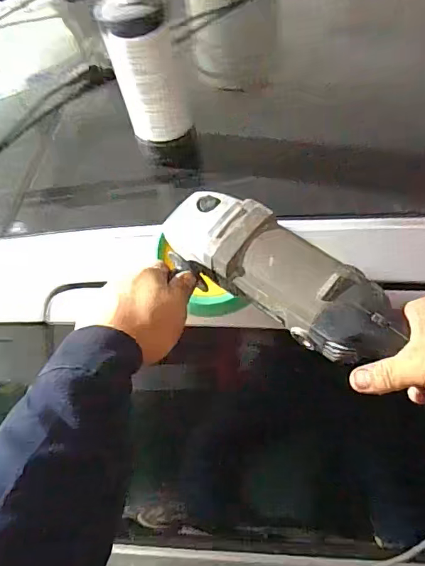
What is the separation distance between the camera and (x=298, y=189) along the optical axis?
2.433 ft

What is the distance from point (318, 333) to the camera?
42.1 centimetres

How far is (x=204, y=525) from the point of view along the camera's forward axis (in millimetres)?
1282

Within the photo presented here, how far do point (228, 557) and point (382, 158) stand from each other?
110.3 centimetres

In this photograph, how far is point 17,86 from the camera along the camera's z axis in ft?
7.353

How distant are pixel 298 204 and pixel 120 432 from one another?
48.8cm

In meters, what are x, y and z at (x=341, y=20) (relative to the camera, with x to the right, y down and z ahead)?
(0.322, -0.654, 1.148)

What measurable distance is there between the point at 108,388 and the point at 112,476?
0.224ft

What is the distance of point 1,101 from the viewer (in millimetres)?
2248

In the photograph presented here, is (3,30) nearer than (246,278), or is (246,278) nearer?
(246,278)

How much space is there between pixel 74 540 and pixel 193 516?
1.113 metres

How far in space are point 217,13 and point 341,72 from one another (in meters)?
0.344

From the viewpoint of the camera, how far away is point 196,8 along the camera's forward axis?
3.984 feet

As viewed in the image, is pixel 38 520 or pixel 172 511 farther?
pixel 172 511

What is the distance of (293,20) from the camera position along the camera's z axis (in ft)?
3.927

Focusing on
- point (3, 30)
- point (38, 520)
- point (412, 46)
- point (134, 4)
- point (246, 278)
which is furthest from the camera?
point (3, 30)

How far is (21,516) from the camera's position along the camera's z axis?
0.291m

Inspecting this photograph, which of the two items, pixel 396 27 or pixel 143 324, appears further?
pixel 396 27

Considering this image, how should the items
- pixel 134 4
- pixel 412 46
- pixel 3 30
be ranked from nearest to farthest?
pixel 134 4 < pixel 412 46 < pixel 3 30

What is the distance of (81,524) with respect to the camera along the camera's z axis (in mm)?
332

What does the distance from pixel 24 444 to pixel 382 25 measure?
3.925 feet

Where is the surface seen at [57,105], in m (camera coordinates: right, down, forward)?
(-0.284, -0.325, 0.858)

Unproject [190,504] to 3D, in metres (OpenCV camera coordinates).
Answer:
(-0.060, 0.616, 1.321)
